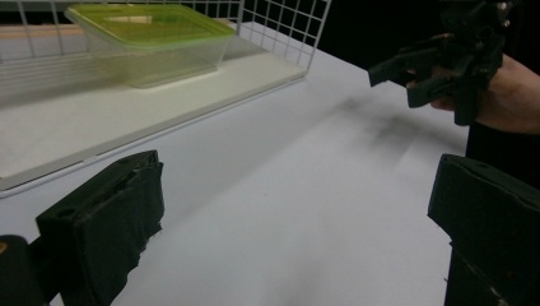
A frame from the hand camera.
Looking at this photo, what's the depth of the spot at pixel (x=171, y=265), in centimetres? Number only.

16.2

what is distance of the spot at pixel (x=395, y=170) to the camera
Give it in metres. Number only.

0.302

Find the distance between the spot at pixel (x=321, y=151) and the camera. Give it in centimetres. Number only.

29.7

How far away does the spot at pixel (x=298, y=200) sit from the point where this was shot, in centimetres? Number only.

23.0

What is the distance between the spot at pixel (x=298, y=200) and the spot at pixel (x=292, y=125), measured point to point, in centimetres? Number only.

11.9

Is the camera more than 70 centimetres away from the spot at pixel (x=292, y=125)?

no

